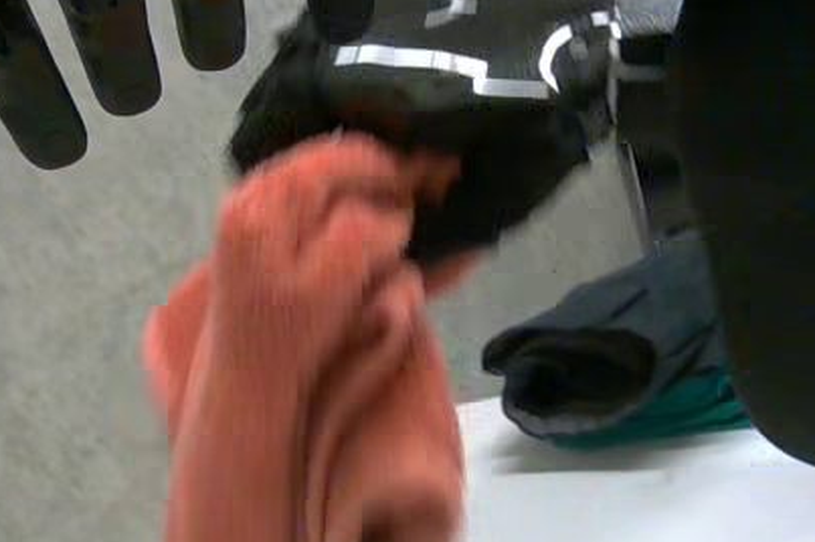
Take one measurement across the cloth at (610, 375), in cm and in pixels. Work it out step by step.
Physical size: about 13.4 cm
Edge pixels: (589, 284), (626, 440)
Size in pixels = sqrt((626 - 589)^2 + (440 - 284)^2) = 160 px
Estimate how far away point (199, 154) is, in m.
0.84
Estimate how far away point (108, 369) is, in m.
0.71
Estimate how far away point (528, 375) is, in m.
0.65
